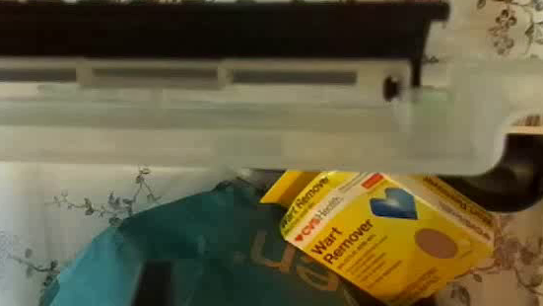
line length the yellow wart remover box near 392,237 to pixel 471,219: 4.4 cm
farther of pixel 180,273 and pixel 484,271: pixel 484,271
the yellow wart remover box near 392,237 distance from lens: 41.3 cm
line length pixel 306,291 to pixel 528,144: 14.7 cm
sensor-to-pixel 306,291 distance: 40.5 cm
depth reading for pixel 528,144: 40.8 cm
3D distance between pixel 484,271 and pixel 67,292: 25.6 cm
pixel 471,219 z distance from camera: 40.2 cm
